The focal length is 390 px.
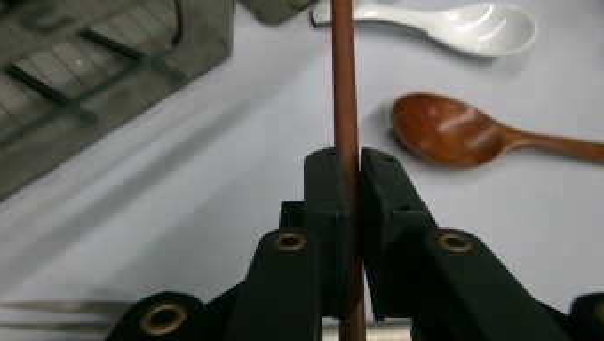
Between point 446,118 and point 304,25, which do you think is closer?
point 446,118

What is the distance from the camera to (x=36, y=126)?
0.138 meters

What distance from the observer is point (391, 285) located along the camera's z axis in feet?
0.259

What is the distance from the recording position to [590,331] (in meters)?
0.054

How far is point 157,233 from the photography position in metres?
0.162

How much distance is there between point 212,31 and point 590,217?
8.61 inches

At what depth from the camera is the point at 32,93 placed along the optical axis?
17.6 centimetres

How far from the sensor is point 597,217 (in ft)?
0.671

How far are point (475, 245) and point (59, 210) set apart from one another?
15.7 centimetres

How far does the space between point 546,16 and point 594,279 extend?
18.8 centimetres

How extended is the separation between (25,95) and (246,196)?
0.109 metres

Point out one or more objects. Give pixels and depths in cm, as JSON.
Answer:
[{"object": "brown chopstick", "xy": [343, 77], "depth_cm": 10.2}]

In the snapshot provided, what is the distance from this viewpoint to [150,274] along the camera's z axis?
0.509 feet

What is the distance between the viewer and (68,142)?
158mm

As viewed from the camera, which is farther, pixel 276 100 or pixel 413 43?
pixel 413 43

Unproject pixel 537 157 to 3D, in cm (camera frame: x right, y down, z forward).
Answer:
(13.4, -0.8, 21.4)

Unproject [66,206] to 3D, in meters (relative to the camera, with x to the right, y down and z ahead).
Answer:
(-0.096, 0.015, 0.160)

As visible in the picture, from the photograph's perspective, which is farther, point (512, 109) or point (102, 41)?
point (512, 109)
